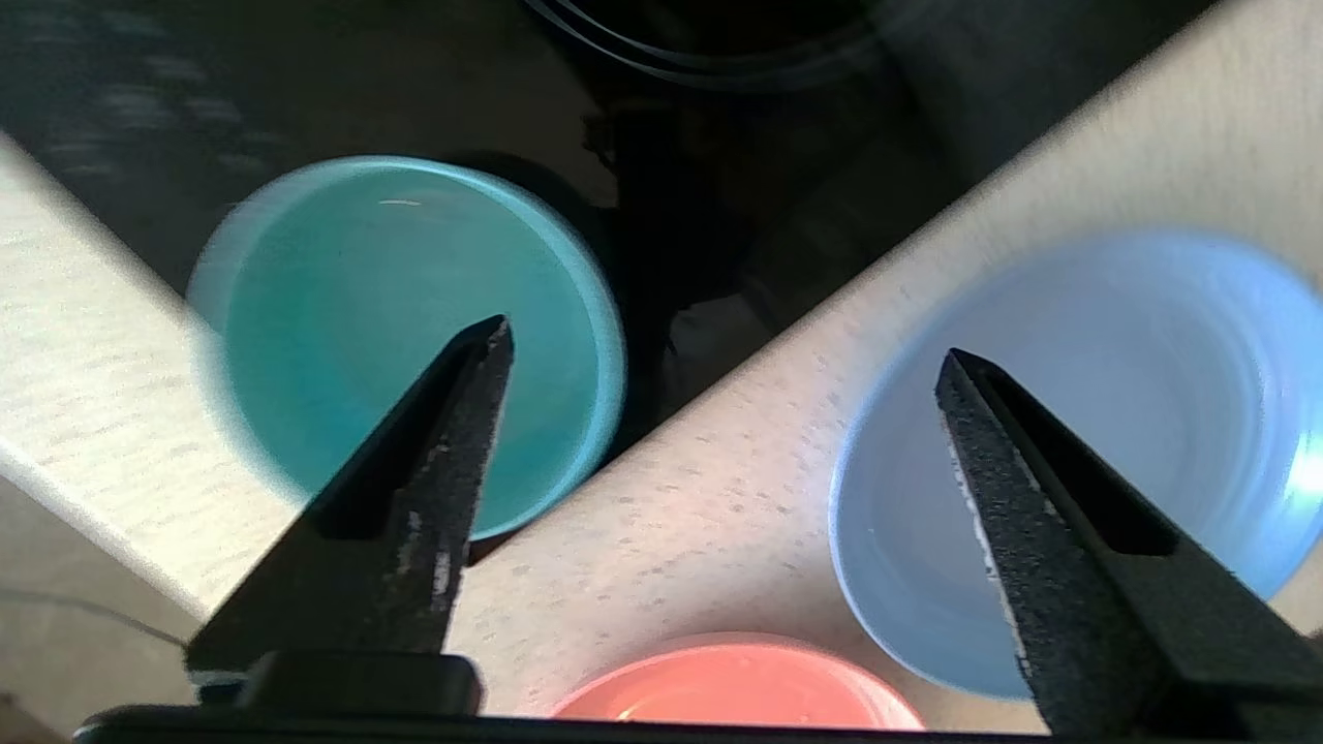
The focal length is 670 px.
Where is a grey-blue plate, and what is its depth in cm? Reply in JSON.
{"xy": [1116, 413], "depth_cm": 27.0}
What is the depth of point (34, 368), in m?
0.25
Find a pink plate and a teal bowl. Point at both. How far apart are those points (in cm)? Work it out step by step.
Pink plate: at (739, 692), depth ≈ 30.0 cm
Teal bowl: at (341, 311), depth ≈ 23.6 cm
Gap across the image ≈ 22.1 cm
Depth gap = 30.0 − 23.6 = 6.4 cm
Straight-line distance = √(gap across the image² + depth gap²) = √(22.1² + 6.4²) = 23.0 cm
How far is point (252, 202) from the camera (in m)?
0.22
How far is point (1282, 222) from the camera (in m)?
0.25
